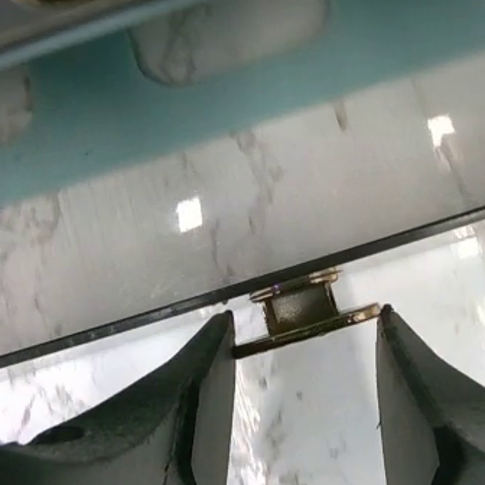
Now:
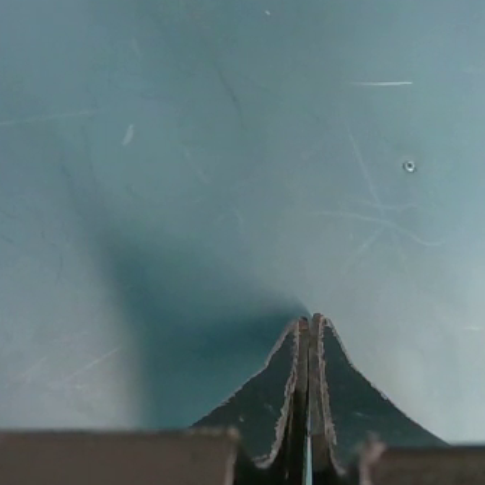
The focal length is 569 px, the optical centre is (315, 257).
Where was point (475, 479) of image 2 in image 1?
on the gripper
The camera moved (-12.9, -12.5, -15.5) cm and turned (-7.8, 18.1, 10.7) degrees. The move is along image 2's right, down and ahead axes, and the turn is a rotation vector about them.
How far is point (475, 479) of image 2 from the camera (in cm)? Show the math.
Same point in image 1: it moves with the camera, so can't triangulate
Depth ≈ 3.2 cm
